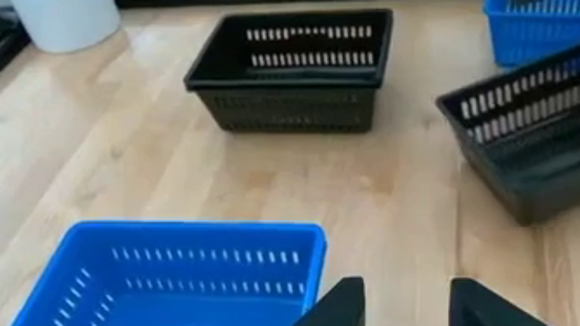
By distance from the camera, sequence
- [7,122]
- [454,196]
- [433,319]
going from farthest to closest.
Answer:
[7,122] → [454,196] → [433,319]

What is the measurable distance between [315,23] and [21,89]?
32.2 centimetres

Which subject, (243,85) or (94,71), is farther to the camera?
(94,71)

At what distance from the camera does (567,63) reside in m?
0.41

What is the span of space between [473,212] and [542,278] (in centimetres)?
7.0

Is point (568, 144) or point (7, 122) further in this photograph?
point (7, 122)

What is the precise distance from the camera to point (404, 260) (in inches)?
14.26

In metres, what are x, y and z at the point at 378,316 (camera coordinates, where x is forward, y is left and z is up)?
(0.334, -0.055, -0.094)

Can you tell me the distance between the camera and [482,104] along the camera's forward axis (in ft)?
1.31

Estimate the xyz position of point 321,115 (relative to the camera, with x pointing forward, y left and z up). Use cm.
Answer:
(45.4, -2.7, 3.7)

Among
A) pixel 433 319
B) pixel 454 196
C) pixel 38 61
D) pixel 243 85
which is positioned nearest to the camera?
pixel 433 319

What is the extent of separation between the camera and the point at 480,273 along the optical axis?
0.34 m

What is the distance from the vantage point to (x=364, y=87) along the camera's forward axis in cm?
42.1

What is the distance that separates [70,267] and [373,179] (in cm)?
21.7

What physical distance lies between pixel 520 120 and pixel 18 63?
1.783 feet

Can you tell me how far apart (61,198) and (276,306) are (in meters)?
0.22

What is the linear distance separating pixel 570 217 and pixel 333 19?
0.27 m

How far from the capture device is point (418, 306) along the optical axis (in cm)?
33.3

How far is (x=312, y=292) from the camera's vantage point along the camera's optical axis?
0.28 m

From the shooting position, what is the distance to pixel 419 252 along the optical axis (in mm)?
365

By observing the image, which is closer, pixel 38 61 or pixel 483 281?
pixel 483 281

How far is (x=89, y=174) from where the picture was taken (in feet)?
1.62

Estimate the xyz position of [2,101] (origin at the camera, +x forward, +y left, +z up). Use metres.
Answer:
(0.611, 0.288, 0.060)
